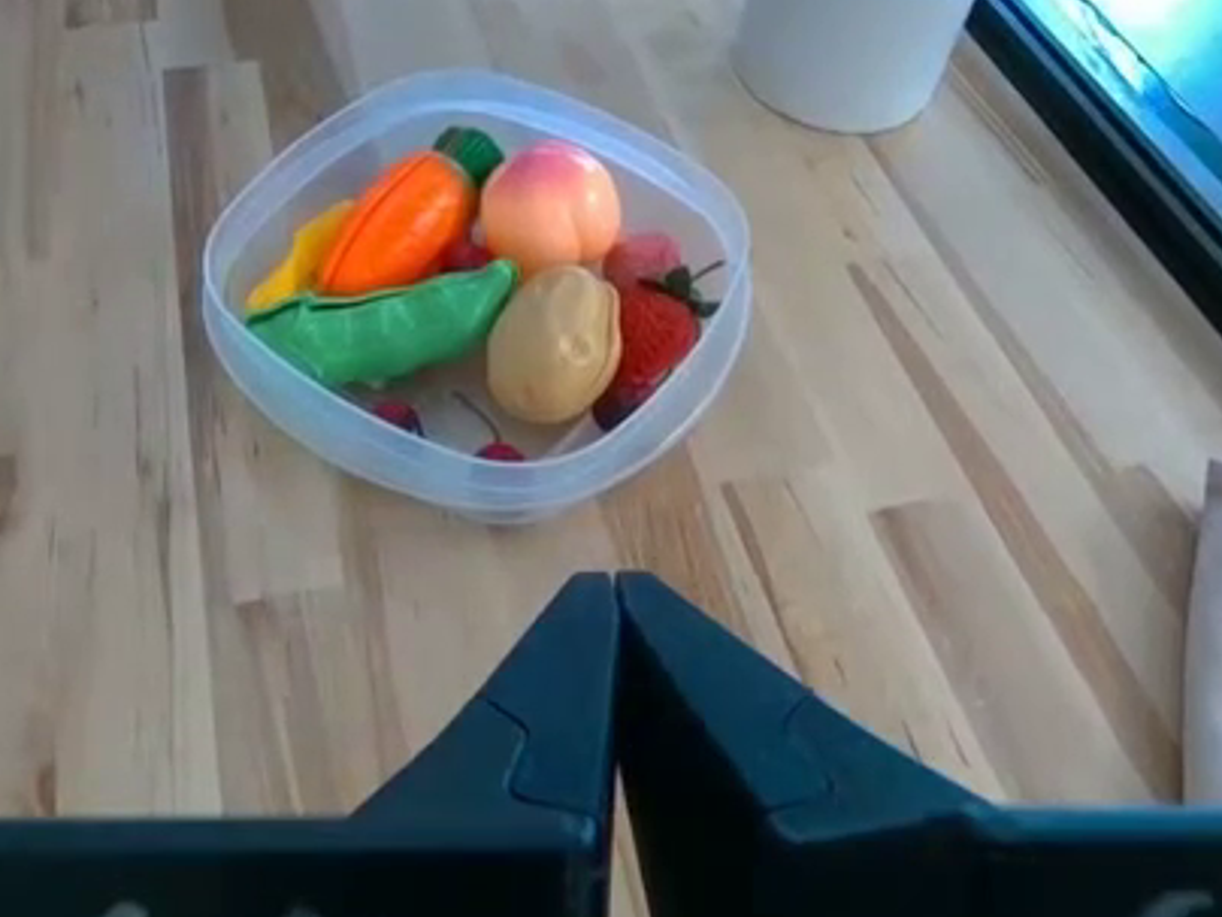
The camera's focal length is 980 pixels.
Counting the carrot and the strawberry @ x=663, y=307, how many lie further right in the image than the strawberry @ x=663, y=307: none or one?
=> None
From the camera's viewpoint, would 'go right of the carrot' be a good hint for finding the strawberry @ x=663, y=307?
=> Yes
